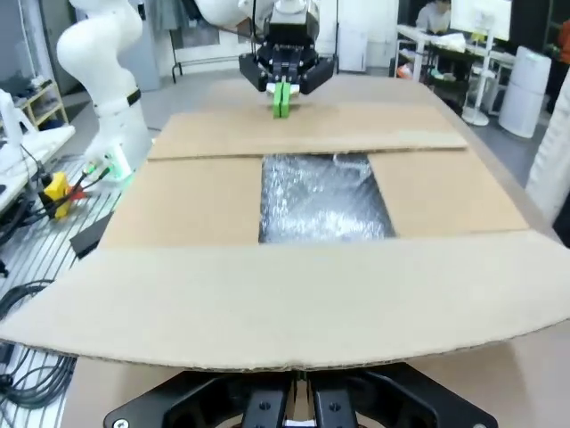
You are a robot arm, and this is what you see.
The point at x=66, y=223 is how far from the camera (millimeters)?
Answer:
620
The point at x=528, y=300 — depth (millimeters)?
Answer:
113
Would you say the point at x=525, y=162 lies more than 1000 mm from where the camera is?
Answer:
Yep.
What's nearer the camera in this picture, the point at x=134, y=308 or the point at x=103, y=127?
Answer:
point at x=134, y=308
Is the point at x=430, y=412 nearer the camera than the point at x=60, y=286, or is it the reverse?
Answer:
point at x=430, y=412
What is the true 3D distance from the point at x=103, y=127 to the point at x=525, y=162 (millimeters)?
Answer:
2835
